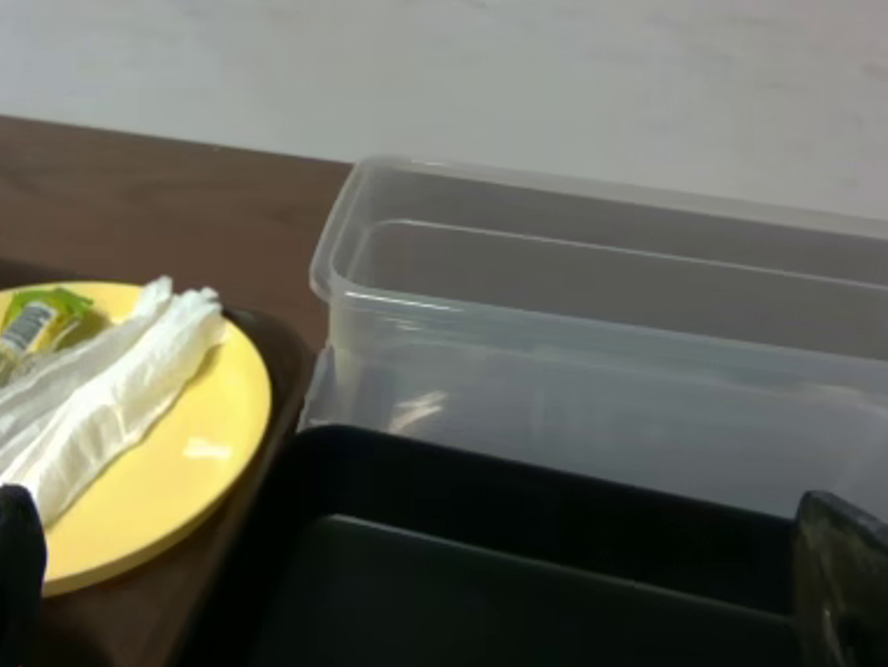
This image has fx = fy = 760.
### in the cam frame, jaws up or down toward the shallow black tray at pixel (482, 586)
Down.

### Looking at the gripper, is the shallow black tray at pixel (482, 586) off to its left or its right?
Right.

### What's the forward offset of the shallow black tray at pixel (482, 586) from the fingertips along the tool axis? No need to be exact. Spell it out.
Fourteen centimetres.

